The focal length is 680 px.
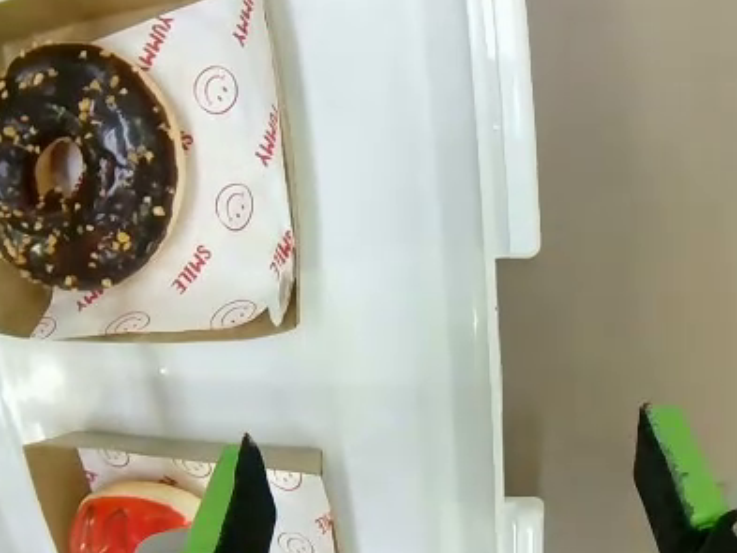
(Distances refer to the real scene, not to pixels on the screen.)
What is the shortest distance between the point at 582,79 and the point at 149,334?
189 millimetres

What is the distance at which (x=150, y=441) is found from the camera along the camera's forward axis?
0.270 meters

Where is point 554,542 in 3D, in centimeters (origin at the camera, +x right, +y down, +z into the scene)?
(8.5, 12.4, 29.1)

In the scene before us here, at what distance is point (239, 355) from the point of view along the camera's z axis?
0.260 metres

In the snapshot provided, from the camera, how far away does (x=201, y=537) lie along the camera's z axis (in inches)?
4.29

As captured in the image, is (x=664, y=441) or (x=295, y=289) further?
(x=295, y=289)

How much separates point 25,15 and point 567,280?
0.232 metres

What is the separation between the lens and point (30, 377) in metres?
0.277

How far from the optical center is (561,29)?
228 millimetres

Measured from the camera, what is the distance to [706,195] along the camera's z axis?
245 mm

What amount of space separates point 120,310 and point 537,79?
0.180m

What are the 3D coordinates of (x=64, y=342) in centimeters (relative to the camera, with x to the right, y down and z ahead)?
(-12.5, 2.8, 26.2)

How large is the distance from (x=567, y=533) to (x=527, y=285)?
12.4cm

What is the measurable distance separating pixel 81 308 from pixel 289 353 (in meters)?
0.085

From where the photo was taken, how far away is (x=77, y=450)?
266mm

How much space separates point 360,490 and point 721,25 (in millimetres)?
236

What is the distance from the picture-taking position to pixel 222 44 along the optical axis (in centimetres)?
22.8

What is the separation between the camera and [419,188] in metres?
0.238

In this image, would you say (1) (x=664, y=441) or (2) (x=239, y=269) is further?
(2) (x=239, y=269)

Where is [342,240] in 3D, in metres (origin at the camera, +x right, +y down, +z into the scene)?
(-0.010, -0.013, 0.245)

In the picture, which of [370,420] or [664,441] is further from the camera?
[370,420]
